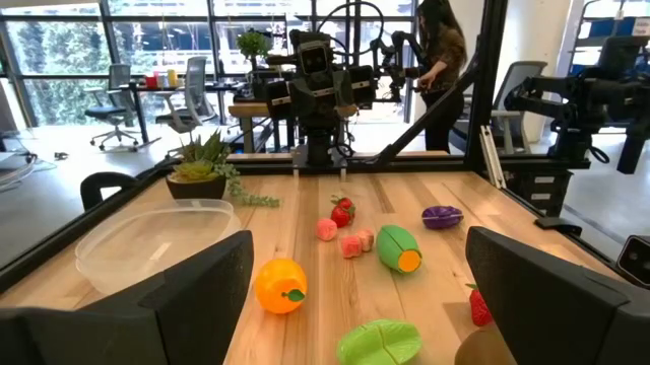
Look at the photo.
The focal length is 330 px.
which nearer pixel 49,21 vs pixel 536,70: pixel 536,70
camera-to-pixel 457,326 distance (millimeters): 319
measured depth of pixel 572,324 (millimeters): 65
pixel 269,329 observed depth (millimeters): 319
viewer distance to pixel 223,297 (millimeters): 84
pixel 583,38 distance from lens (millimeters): 3455
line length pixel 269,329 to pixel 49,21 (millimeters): 5346
